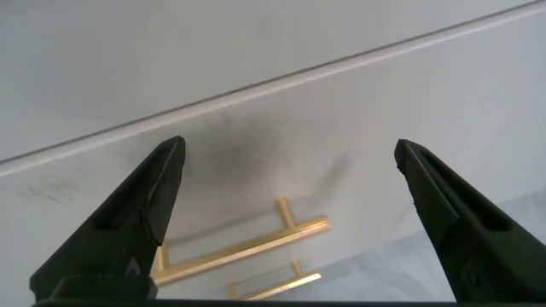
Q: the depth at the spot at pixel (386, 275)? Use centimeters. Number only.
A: 55.3
